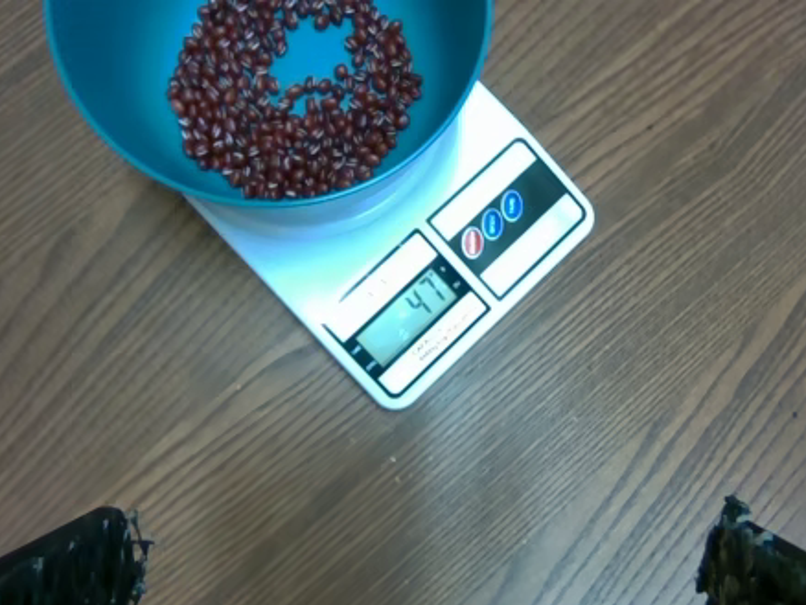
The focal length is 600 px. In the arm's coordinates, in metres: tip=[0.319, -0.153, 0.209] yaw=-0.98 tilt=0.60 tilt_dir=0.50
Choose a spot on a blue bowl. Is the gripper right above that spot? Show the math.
Blue bowl: pixel (116, 37)
Spot straight below the gripper: (400, 455)
Error right in the picture ≈ -0.124 m
Error up in the picture ≈ 0.178 m
Picture right, in the arm's axes = (cos(yaw), sin(yaw)) = (cos(-0.98), sin(-0.98)) = (0.557, -0.830)
Picture up, in the arm's axes = (-sin(yaw), cos(yaw)) = (0.830, 0.557)
Move = error right × picture right + error up × picture up = -0.124 × (0.557, -0.830) + 0.178 × (0.830, 0.557) = (0.079, 0.202) m
New position = tip + move = (0.319, -0.153) + (0.079, 0.202) = (0.398, 0.049) m
Distance to move = √(0.079² + 0.202²) = 0.217 m
Lined up (within 0.02 m)? 0.217 ≥ 0.02, so no
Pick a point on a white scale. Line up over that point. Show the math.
White scale: pixel (398, 265)
Spot straight below the gripper: (400, 455)
Error right in the picture ≈ -0.003 m
Error up in the picture ≈ 0.095 m
Picture right, in the arm's axes = (cos(yaw), sin(yaw)) = (cos(-0.98), sin(-0.98)) = (0.557, -0.830)
Picture up, in the arm's axes = (-sin(yaw), cos(yaw)) = (0.830, 0.557)
Move = error right × picture right + error up × picture up = -0.003 × (0.557, -0.830) + 0.095 × (0.830, 0.557) = (0.077, 0.055) m
New position = tip + move = (0.319, -0.153) + (0.077, 0.055) = (0.396, -0.098) m
Distance to move = √(0.077² + 0.055²) = 0.095 m
Lined up before moving (within 0.02 m)? 0.095 ≥ 0.02, so no
